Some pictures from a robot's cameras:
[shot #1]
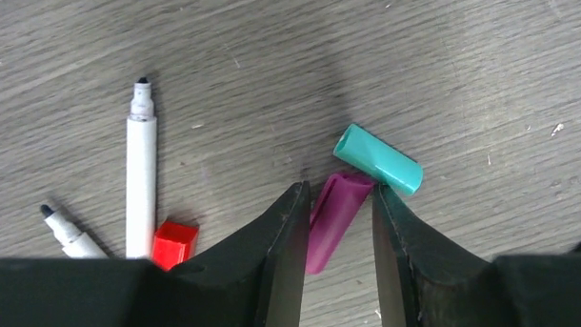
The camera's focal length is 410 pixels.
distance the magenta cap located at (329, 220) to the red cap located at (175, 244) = 55 millimeters
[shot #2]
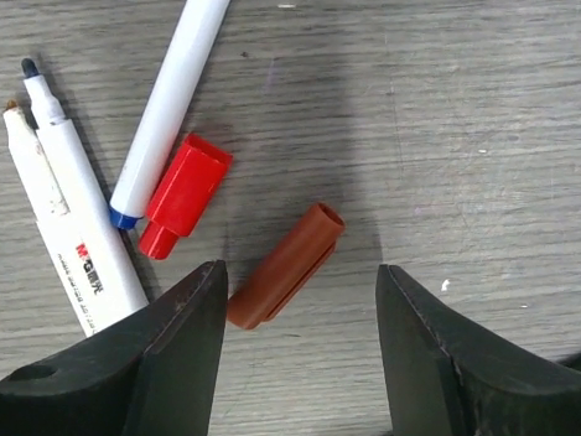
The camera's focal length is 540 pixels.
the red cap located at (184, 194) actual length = 34 millimeters
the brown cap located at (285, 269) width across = 13 millimeters
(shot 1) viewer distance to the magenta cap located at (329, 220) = 146 millimeters
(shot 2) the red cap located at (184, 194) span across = 13 millimeters
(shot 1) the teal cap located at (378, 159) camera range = 140 millimeters
